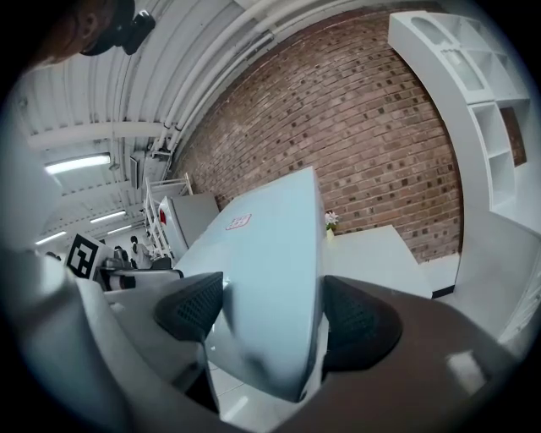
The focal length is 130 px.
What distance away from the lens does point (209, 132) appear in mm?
1322

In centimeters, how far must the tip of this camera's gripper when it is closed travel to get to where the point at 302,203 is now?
7.6

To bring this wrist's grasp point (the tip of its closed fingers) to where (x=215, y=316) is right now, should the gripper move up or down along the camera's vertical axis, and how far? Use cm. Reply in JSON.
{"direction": "down", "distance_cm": 2.2}

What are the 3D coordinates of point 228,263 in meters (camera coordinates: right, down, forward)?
(-0.041, 0.047, 0.111)

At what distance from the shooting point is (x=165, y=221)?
3.531 feet

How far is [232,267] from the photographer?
106mm

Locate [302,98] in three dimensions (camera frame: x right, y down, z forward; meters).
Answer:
(0.217, -0.841, 0.735)

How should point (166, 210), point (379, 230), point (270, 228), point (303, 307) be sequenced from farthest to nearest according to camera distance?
1. point (166, 210)
2. point (379, 230)
3. point (270, 228)
4. point (303, 307)

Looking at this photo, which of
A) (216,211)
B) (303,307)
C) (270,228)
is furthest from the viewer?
(216,211)

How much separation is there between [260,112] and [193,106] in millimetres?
903

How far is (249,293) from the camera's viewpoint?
8.3 centimetres

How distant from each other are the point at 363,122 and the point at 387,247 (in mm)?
738

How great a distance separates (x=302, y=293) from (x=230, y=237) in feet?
0.318

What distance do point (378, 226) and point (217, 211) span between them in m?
1.500

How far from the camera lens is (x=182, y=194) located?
1.901 m

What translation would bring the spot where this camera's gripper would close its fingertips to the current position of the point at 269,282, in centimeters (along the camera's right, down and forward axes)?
(0.5, -0.5, -2.4)

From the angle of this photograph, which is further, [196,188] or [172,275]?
[196,188]

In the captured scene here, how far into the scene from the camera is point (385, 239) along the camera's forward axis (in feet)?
1.724

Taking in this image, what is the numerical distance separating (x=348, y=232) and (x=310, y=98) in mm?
997

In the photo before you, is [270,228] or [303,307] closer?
[303,307]

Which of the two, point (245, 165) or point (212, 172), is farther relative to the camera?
point (212, 172)

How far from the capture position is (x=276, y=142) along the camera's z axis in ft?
3.055

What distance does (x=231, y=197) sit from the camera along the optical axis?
135.0 cm

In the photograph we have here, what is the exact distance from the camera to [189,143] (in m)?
1.611

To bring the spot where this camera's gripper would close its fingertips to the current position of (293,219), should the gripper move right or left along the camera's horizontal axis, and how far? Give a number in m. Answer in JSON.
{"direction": "right", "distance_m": 0.026}

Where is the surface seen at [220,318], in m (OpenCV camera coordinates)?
(-0.039, 0.078, 0.075)

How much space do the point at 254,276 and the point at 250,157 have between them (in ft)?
3.806
